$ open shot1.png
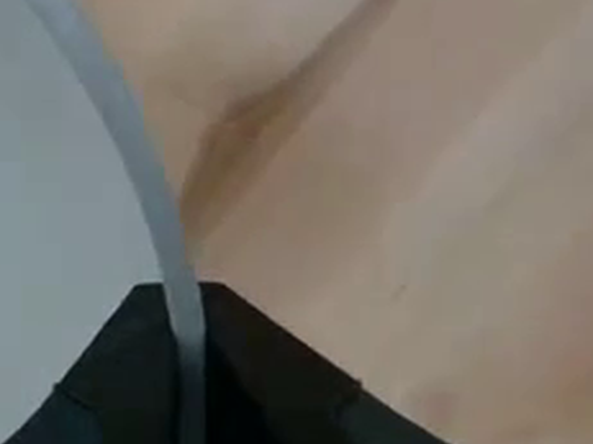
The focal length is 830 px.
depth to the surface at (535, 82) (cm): 26
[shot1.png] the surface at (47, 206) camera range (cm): 11
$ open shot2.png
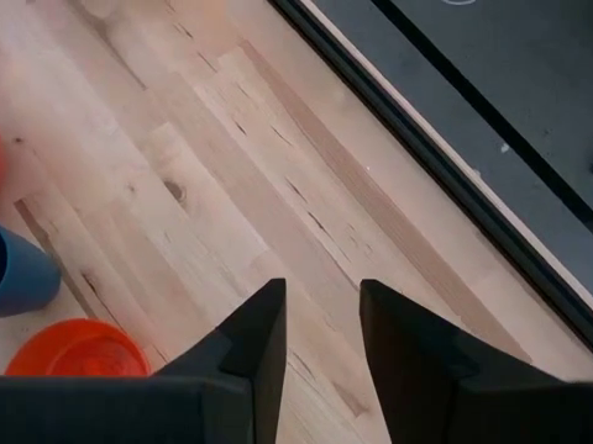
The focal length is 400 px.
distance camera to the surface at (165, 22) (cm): 46
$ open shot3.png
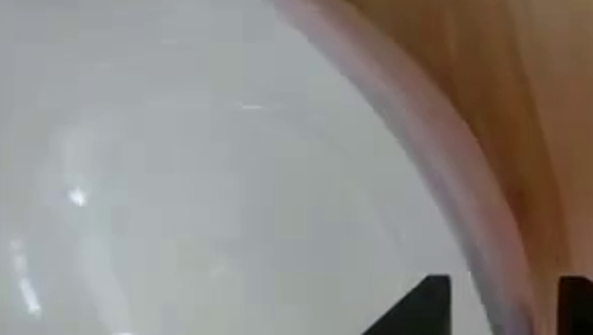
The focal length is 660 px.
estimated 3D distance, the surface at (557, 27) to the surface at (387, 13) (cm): 5
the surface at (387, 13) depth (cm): 18
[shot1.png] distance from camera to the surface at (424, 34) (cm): 26
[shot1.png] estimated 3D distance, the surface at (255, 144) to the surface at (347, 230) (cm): 4
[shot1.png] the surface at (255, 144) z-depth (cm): 25
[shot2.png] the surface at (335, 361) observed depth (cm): 37
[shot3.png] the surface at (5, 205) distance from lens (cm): 21
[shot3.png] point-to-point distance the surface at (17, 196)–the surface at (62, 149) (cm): 2
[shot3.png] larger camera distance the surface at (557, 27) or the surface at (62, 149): surface at (62, 149)
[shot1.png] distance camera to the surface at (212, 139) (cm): 25
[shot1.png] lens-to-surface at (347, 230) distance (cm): 26
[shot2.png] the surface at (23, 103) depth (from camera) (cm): 42
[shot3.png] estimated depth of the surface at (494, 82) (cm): 17
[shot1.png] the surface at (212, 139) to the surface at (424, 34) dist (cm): 7
